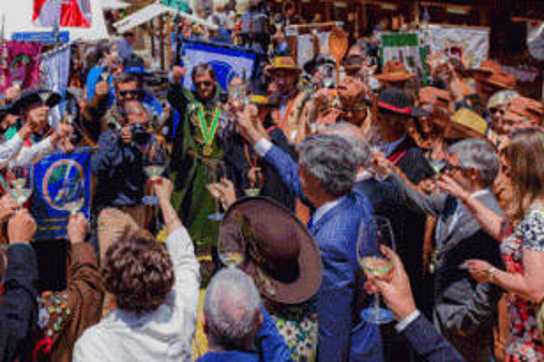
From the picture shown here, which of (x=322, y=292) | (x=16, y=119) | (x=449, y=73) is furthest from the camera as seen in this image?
(x=449, y=73)

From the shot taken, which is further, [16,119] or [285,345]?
[16,119]

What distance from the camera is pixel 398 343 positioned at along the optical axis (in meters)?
4.55

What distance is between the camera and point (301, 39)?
1620 cm

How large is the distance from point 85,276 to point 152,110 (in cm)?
388

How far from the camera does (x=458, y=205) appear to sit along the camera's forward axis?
15.5 ft

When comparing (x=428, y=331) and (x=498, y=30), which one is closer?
(x=428, y=331)

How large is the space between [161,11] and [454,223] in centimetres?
1465

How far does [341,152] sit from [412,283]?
1513mm

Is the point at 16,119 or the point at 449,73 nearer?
the point at 16,119

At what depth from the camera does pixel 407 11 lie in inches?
654

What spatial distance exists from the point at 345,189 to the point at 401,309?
119cm

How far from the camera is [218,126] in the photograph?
25.1ft

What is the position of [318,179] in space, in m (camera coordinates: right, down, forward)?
(0.19, -0.01, 3.88)

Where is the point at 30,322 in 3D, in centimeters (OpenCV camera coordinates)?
(-79, 47, 299)

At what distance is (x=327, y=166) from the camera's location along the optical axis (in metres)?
3.87

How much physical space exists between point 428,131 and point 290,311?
3075 mm

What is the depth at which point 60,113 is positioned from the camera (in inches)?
366

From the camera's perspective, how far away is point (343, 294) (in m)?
3.81

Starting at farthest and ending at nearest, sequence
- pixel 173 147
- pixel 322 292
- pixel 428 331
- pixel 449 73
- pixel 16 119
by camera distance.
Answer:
pixel 449 73
pixel 173 147
pixel 16 119
pixel 322 292
pixel 428 331

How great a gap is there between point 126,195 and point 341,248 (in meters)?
3.40

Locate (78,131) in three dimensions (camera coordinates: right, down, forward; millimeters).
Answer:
(-1559, -397, 7326)

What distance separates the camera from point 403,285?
283 centimetres
